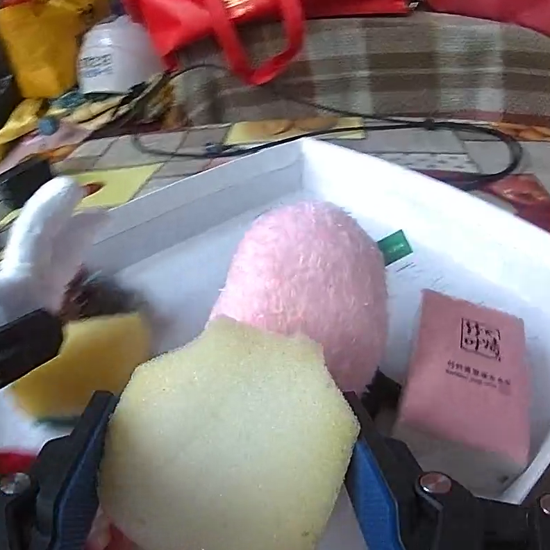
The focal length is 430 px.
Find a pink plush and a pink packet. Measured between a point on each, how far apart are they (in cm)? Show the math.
Pink plush: pixel (313, 290), depth ≈ 12.6 cm
Pink packet: pixel (465, 380), depth ≈ 12.9 cm
Difference across the image ≈ 6.5 cm
Depth difference = 12.9 - 12.6 = 0.3 cm
Distance = sqrt(difference across the image^2 + depth difference^2) = sqrt(6.5^2 + 0.3^2) = 6.5 cm
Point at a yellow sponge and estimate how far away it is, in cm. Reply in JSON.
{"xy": [91, 367], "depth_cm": 16.9}
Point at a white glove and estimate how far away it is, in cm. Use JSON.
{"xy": [28, 255], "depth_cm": 14.5}
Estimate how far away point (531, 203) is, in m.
0.266
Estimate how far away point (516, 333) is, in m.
0.139
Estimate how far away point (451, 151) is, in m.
0.366
